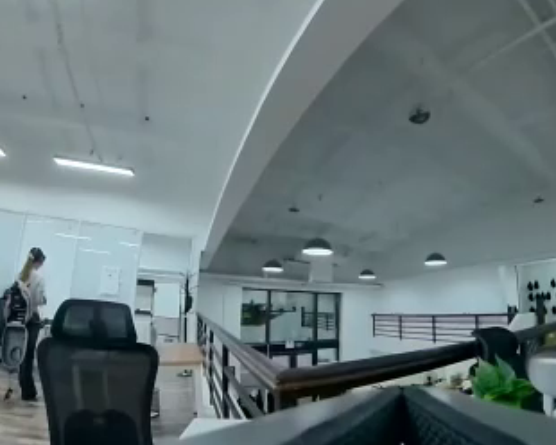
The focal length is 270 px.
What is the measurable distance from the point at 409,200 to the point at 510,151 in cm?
206.0

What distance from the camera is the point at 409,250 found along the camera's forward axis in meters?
5.80

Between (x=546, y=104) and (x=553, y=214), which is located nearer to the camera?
(x=546, y=104)

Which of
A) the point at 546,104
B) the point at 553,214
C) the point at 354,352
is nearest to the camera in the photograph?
the point at 546,104

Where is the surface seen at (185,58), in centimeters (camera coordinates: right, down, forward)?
(-109.2, -172.5, 291.5)

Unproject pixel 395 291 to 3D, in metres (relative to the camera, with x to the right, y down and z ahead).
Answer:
(2.611, 1.606, 5.685)

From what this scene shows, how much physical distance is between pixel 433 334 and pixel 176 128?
5.96m

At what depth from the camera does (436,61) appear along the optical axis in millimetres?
2173

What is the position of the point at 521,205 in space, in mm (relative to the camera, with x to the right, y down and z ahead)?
(4727, -486, 3931)

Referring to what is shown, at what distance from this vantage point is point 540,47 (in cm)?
151.6

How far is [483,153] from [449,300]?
131.34 inches

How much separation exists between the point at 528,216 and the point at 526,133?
2419 millimetres

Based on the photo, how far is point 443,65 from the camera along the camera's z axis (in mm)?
2179

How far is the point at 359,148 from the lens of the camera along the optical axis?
3.62 metres

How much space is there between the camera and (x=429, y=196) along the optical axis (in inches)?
175.34

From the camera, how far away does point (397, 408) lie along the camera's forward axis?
83mm

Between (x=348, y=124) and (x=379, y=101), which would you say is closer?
(x=379, y=101)

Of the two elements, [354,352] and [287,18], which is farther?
[354,352]

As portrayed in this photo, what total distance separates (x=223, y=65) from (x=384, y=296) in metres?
5.37

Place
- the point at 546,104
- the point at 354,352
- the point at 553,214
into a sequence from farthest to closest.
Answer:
the point at 354,352
the point at 553,214
the point at 546,104

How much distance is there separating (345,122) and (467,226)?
3.79 metres

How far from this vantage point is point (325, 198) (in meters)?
4.94

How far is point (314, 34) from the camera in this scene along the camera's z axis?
3.176ft
